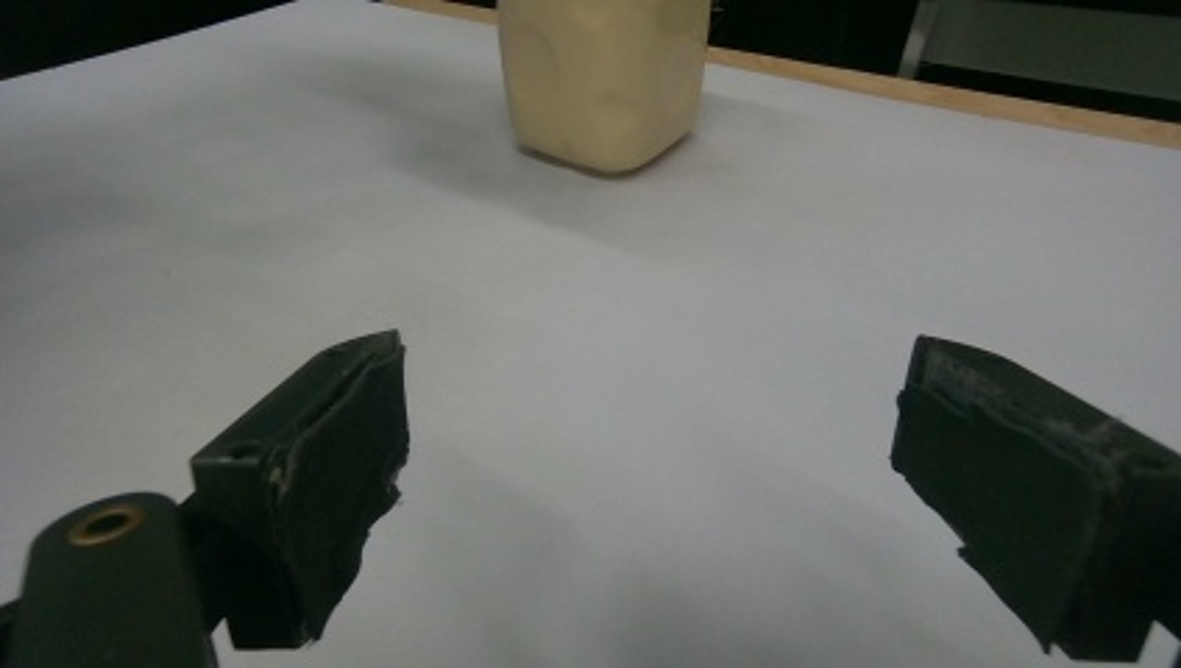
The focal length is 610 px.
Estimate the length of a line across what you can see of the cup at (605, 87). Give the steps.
True size ≈ 9.7 cm
Endpoints: (505, 87), (700, 87)
Apparent size = 700 − 505 = 195 px
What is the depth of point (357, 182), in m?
0.31
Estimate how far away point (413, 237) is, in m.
0.27
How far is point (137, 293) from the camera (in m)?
0.24
